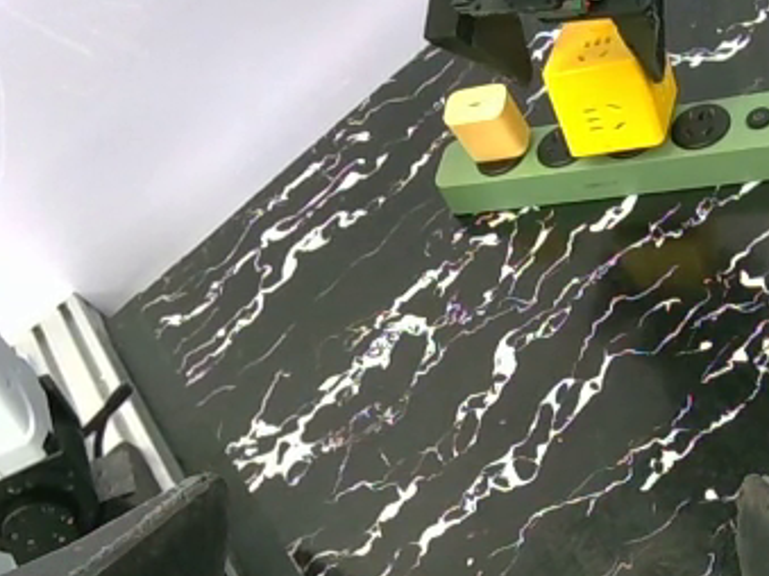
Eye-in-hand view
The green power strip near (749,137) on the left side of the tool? no
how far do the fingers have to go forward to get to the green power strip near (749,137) The approach depth from the fingertips to the green power strip near (749,137) is about 0.364 m.
